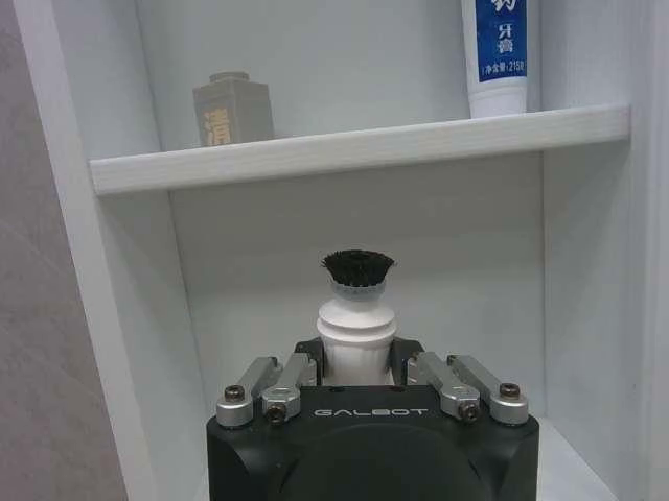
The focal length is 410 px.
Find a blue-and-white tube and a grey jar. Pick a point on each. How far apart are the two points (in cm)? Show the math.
Blue-and-white tube: pixel (499, 53), depth ≈ 22.7 cm
Grey jar: pixel (232, 108), depth ≈ 22.6 cm
Offset across the image ≈ 15.1 cm
Depth offset = 22.7 - 22.6 = 0.1 cm
Total distance = √(offset across the image² + depth offset²) = √(15.1² + 0.1²) = 15.1 cm
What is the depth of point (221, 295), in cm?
29.7
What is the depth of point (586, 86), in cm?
21.6
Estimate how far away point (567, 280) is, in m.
0.261
